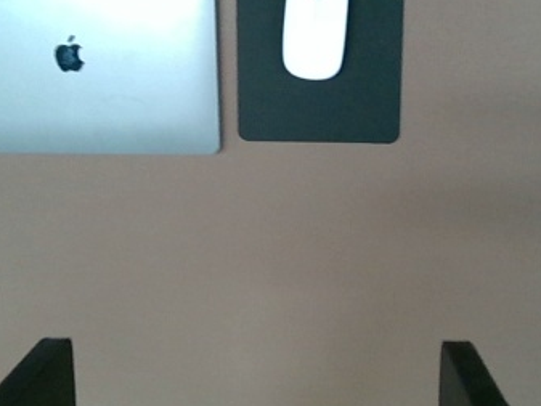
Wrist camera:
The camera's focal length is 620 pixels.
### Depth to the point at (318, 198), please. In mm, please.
644 mm.

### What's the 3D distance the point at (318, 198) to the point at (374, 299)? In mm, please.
126 mm.

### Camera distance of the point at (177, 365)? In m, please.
0.718 m.

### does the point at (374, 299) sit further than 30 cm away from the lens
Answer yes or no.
Yes.

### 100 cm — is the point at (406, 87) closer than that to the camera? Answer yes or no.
Yes.

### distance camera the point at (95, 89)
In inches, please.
24.8 in.

